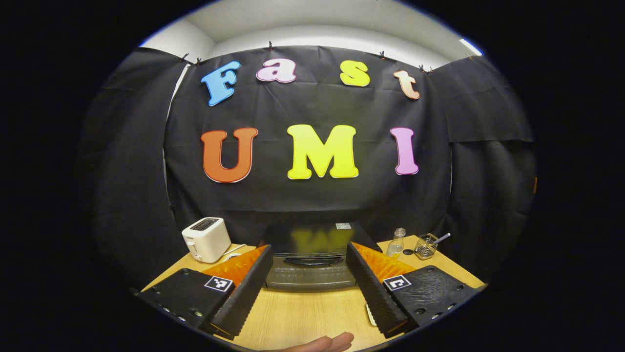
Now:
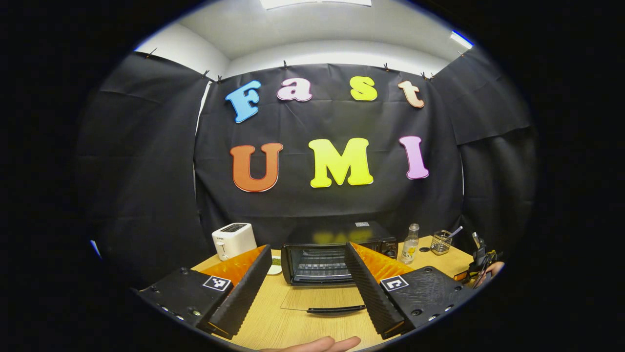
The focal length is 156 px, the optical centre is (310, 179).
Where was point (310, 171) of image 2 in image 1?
[288, 160]
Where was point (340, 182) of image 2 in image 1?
[321, 173]
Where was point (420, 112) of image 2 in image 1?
[414, 104]
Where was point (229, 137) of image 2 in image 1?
[200, 122]
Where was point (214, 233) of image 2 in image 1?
[184, 232]
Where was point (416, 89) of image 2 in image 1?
[412, 80]
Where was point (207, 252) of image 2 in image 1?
[182, 250]
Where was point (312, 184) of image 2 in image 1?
[290, 175]
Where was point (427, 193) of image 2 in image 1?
[414, 191]
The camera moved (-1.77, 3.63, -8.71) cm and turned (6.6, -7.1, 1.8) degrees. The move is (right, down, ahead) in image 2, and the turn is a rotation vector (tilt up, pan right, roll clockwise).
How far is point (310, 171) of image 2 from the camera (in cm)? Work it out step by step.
In image 1: (288, 160)
Lens distortion: small
Without the rotation = (288, 160) rotated by (-6.6, 7.1, -1.8) degrees = (307, 179)
Parallax in y = 179 − 171 = 8 px, too small to triangulate
Depth ≈ 80.8 cm
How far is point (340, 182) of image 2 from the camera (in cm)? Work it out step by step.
In image 1: (321, 173)
Lens distortion: small
Without the rotation = (321, 173) rotated by (-6.6, 7.1, -1.8) degrees = (341, 190)
Parallax in y = 190 − 182 = 8 px, too small to triangulate
Depth ≈ 79.7 cm
